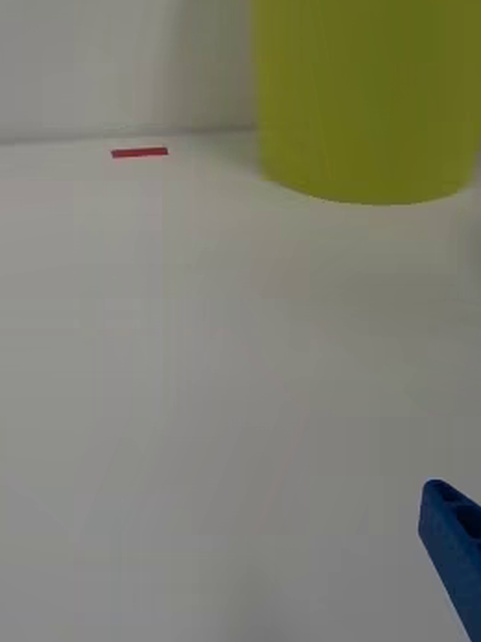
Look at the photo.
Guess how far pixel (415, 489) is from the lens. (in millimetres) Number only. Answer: 282
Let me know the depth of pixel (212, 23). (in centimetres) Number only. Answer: 58.1
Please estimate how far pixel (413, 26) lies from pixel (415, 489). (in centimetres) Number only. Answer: 28.7
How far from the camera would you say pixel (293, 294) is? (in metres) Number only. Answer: 0.401
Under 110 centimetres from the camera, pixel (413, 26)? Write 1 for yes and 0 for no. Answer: 1
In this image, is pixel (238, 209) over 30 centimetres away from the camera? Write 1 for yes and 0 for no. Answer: 1
